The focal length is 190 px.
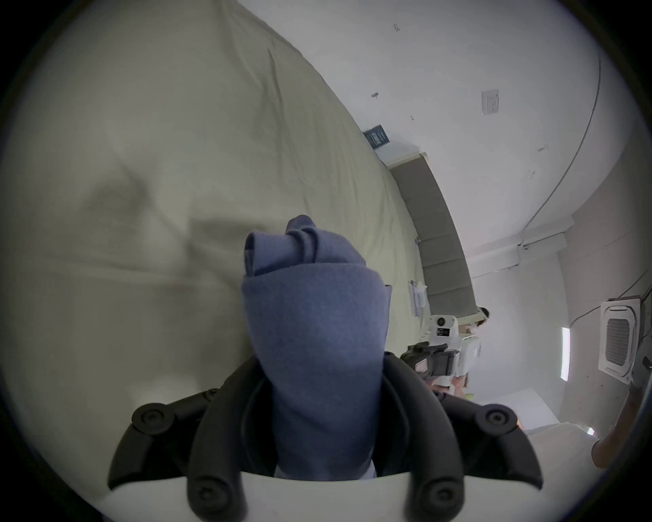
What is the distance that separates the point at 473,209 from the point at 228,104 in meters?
2.892

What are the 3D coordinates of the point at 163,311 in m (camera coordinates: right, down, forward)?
(-0.086, 0.026, 0.076)

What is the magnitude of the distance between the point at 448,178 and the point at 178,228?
2.081 metres

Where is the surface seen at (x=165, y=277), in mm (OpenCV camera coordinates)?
(-87, 9, 81)

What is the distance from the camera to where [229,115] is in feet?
0.452

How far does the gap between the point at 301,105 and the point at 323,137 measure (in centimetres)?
8.1

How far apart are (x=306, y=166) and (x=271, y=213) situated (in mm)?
115

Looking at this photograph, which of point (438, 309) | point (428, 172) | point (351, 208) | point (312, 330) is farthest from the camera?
point (428, 172)

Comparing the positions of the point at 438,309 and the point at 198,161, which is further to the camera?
the point at 438,309

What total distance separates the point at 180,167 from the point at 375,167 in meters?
0.827

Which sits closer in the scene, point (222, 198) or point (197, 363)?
point (197, 363)

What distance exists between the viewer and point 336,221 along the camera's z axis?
0.272m

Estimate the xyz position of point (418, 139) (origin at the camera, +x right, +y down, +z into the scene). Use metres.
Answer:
(0.674, -0.889, 1.122)

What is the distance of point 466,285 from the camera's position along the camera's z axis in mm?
906

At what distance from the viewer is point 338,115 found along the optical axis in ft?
1.790

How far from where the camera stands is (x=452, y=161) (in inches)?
51.51

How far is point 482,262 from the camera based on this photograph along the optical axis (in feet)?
11.762

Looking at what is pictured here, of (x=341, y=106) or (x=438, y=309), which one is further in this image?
(x=438, y=309)

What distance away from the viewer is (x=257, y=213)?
0.493 feet

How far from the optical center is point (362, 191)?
45.4cm

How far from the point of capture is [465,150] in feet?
3.808

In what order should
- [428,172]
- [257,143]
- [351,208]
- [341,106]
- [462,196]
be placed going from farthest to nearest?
[462,196], [428,172], [341,106], [351,208], [257,143]

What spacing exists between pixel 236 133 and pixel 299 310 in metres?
0.173
